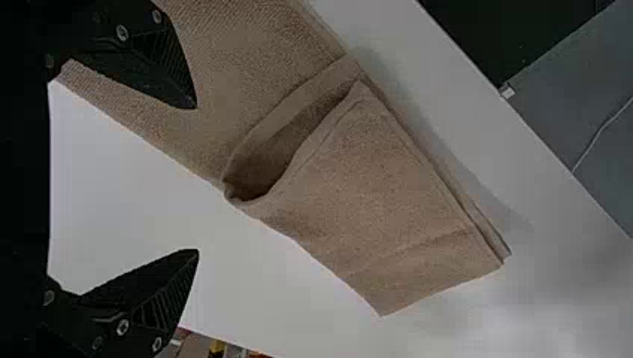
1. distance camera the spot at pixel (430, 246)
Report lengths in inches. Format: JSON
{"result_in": 14}
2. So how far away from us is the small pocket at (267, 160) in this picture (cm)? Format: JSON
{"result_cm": 29}
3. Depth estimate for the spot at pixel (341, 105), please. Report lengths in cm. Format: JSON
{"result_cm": 24}
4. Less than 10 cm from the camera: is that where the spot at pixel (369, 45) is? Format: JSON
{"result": false}
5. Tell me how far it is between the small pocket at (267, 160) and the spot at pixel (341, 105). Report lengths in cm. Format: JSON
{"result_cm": 9}
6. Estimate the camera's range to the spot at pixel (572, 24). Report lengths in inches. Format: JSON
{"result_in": 25}
